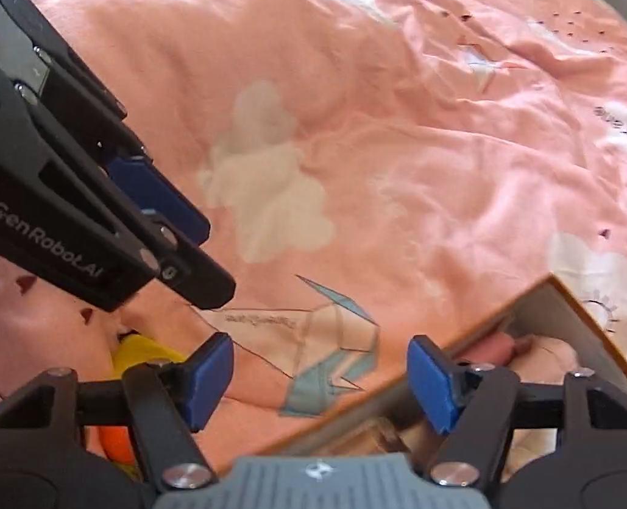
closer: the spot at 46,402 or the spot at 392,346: The spot at 46,402
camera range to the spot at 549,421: 3.3 in
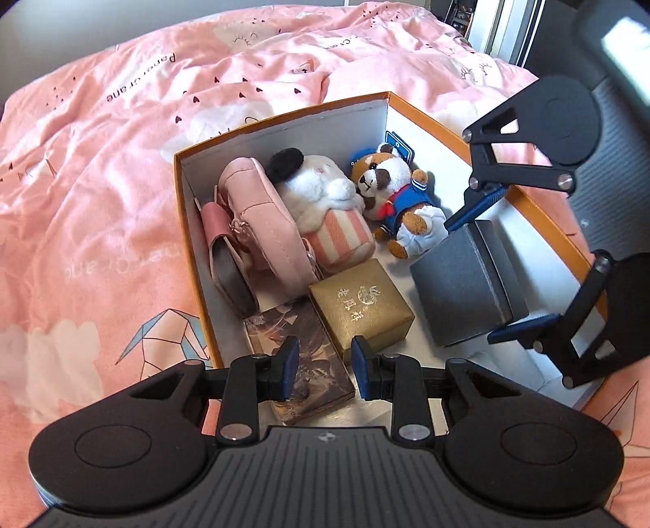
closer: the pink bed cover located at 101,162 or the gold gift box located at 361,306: The gold gift box
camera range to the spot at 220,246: 8.4 in
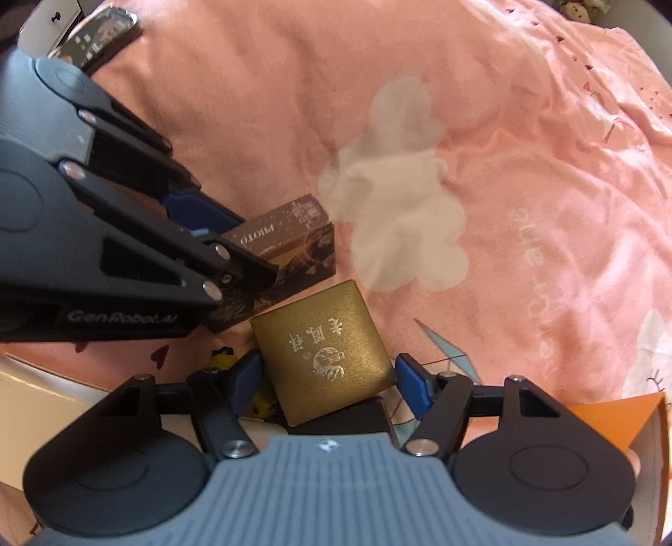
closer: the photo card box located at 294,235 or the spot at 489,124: The photo card box located at 294,235
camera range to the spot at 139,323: 2.7 in
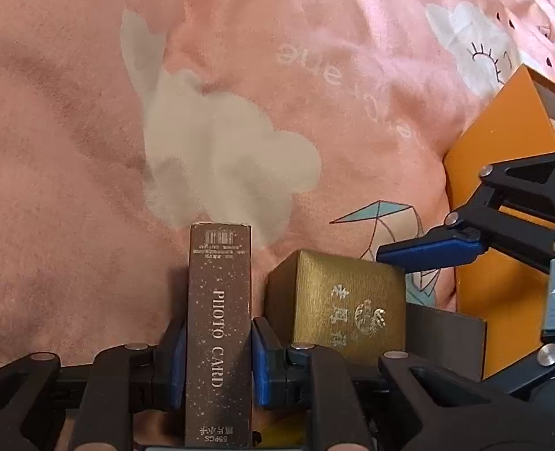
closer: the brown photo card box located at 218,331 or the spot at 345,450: The spot at 345,450
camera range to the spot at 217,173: 8.9 in
